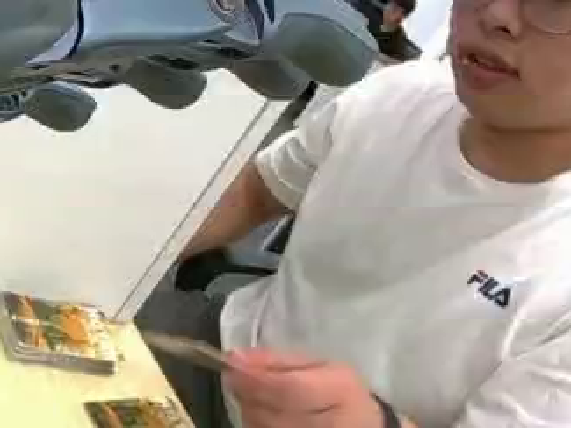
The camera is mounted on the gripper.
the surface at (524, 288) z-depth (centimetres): 62.9
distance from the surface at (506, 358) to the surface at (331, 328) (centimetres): 16.6
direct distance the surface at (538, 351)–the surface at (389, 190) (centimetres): 19.1
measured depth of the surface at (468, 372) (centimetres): 64.4
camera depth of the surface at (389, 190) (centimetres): 70.6
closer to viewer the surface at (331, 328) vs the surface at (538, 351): surface at (538, 351)
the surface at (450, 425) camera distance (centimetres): 65.5
